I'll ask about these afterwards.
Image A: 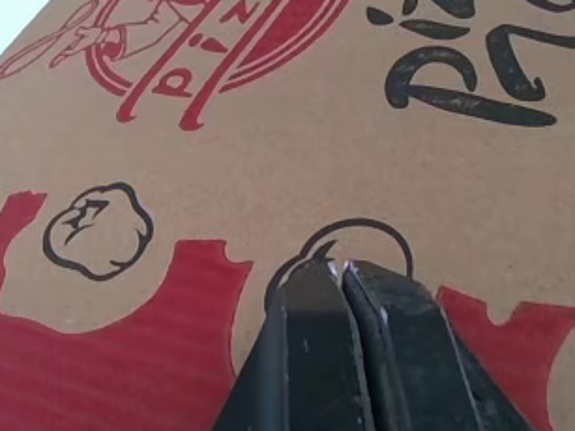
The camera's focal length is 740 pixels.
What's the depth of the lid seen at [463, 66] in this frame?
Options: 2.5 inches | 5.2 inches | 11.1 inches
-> 5.2 inches
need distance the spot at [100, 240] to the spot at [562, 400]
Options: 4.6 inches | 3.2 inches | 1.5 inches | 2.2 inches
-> 3.2 inches
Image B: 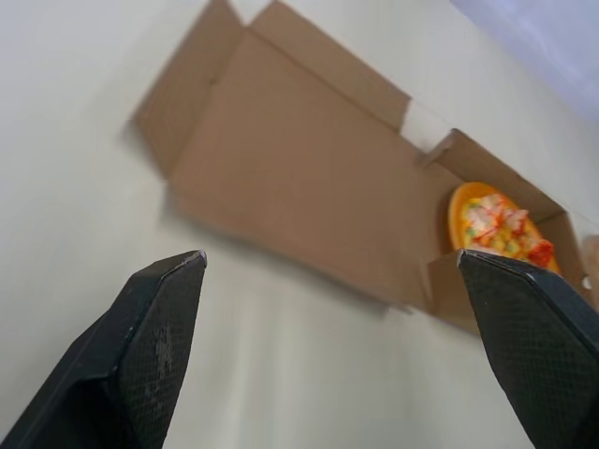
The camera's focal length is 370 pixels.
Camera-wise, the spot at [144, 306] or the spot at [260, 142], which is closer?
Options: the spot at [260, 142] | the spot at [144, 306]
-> the spot at [144, 306]
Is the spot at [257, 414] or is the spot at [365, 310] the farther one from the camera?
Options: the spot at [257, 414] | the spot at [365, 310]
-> the spot at [365, 310]
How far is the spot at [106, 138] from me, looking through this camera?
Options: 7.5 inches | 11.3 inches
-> 7.5 inches
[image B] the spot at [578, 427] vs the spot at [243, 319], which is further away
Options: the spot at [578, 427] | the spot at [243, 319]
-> the spot at [243, 319]
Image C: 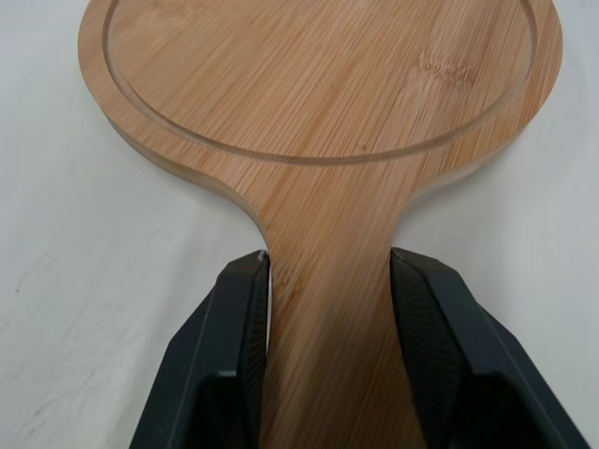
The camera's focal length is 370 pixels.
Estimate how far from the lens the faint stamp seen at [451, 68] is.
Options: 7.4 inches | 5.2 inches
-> 5.2 inches
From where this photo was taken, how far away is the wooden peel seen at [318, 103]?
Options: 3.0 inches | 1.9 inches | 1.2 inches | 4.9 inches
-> 4.9 inches
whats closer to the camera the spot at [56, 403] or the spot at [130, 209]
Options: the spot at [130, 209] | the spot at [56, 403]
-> the spot at [56, 403]
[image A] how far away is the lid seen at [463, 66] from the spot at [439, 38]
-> 0.4 inches
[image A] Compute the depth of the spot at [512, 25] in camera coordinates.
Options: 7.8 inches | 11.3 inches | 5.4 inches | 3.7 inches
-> 5.4 inches
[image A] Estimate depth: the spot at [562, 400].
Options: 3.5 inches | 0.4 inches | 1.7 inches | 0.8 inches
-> 3.5 inches
